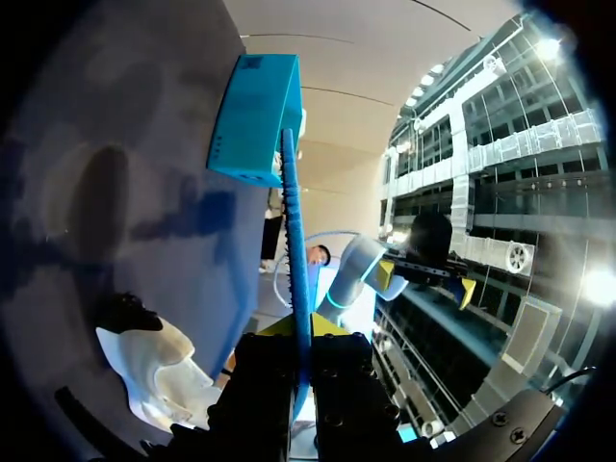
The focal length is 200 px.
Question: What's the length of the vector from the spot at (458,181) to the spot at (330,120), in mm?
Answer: 3874

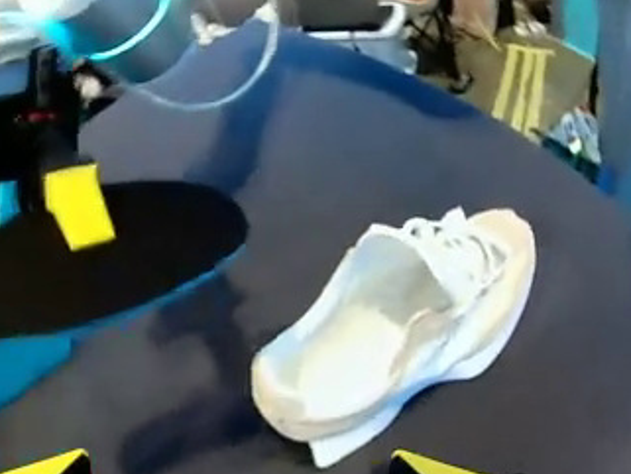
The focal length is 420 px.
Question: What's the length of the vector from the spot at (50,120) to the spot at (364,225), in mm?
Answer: 343

